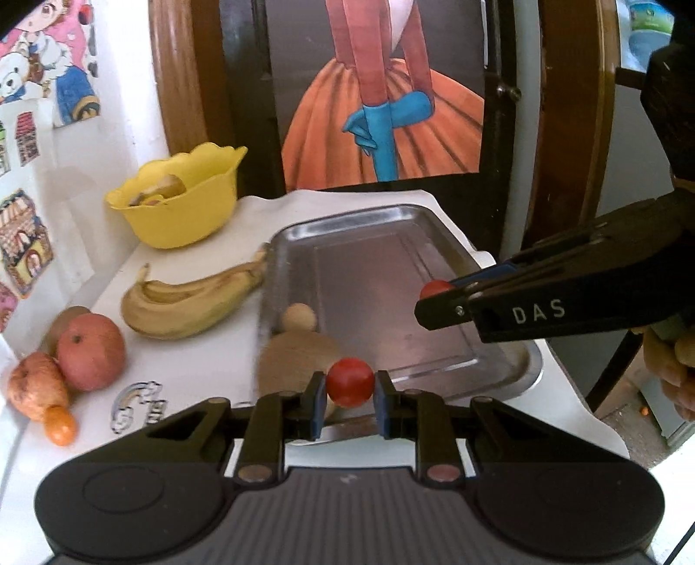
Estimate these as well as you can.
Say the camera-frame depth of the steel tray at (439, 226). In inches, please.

Its depth is about 14.1 inches.

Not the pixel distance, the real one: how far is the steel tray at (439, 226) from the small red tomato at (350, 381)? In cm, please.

~27.2 centimetres

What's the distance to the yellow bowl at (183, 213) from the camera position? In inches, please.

14.2 inches.

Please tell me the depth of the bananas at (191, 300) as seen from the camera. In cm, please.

25.8 centimetres from the camera.

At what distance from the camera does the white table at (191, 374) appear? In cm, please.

The white table at (191, 374) sits about 23.8 centimetres away.

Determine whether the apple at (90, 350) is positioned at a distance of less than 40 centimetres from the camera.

yes

